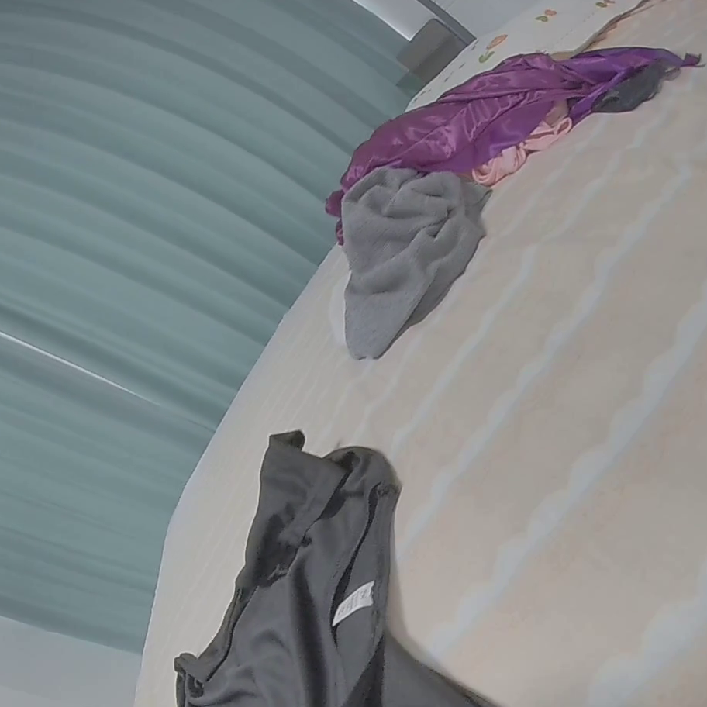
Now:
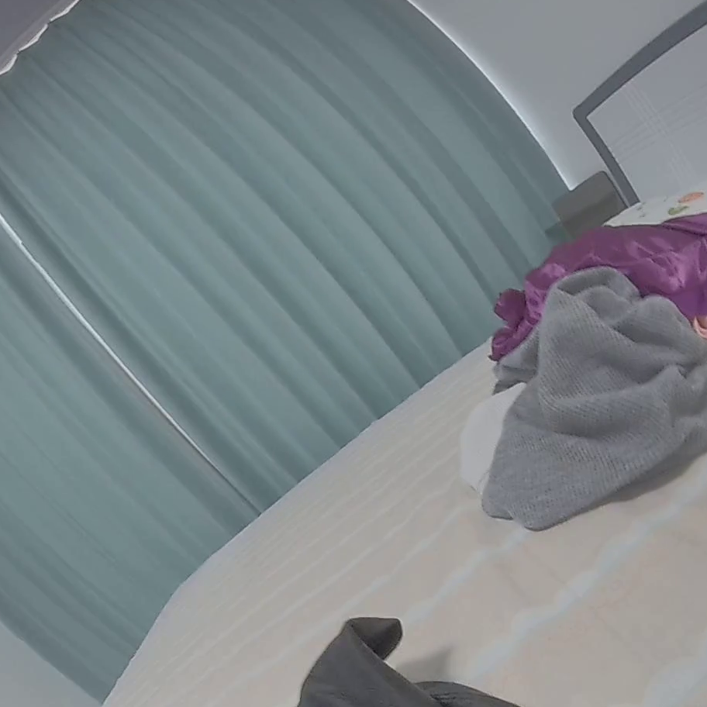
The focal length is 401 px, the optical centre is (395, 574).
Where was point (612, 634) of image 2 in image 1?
[403, 396]
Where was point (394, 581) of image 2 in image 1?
[312, 422]
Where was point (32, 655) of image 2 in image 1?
[68, 640]
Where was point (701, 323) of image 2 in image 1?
[480, 172]
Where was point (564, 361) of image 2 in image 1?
[360, 248]
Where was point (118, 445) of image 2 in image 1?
[68, 422]
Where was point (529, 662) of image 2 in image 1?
[371, 427]
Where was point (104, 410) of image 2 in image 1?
[43, 397]
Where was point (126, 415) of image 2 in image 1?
[65, 393]
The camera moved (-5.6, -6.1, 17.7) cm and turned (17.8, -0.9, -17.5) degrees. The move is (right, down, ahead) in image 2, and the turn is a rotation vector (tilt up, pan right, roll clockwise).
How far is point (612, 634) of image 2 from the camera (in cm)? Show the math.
Same point in image 1: (403, 396)
Lens distortion: too large to triangulate
Estimated depth ≈ 16.3 cm
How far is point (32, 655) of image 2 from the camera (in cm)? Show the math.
Same point in image 1: (68, 640)
Lens distortion: too large to triangulate
Estimated depth ≈ 176.7 cm
